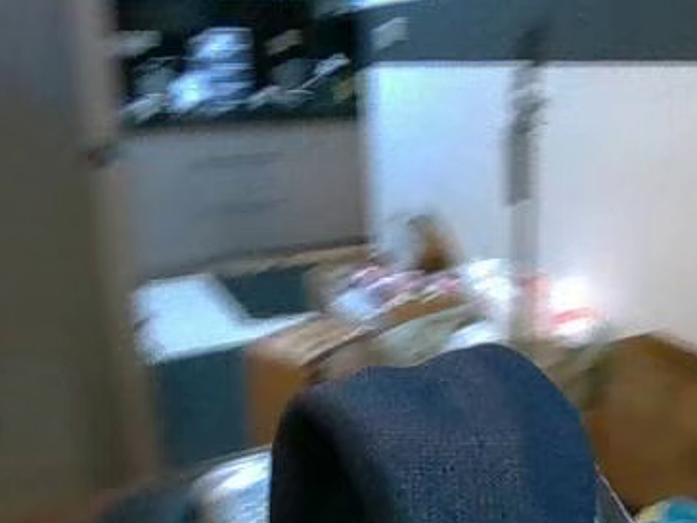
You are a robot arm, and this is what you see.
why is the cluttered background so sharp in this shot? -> It isn't sharp, the background is heavily blurred.
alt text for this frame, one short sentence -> Fabric held up close to the camera in a motion-blurred room with boxes and clutter behind it.
What is the depth value of pixel (x=565, y=410)? Use a full sentence. -> From where the picture was taken, pixel (x=565, y=410) is about 9.2 centimetres away.
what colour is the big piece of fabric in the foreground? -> dark navy blue
